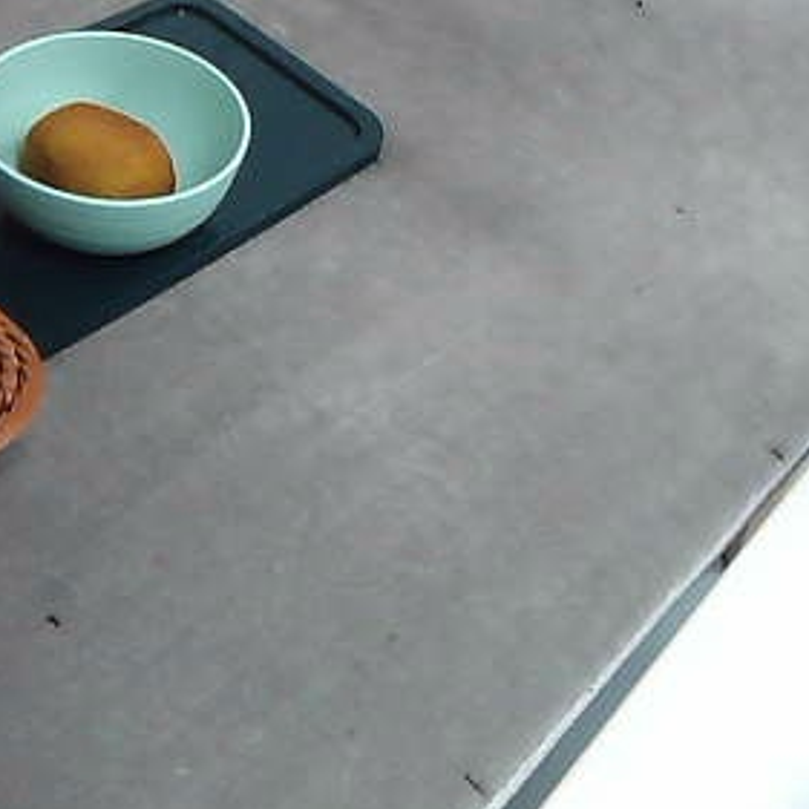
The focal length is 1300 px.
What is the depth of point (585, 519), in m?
0.543
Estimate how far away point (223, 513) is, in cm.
51.0
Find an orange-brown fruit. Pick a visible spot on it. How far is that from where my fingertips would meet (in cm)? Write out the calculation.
Where the fingertips would meet: at (431, 588), depth ≈ 12.3 cm
Orange-brown fruit: at (99, 154), depth ≈ 57.0 cm
Forward = object depth - fingertip depth = 57.0 - 12.3 = 44.7 cm
Right of the fingertips ≈ -14.2 cm
Down from the fingertips ≈ -8.2 cm
Distance = √(forward² + right² + down²) = √(44.7² + (-14.2)² + (-8.2)²) = 47.6 cm
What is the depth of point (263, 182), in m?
0.649
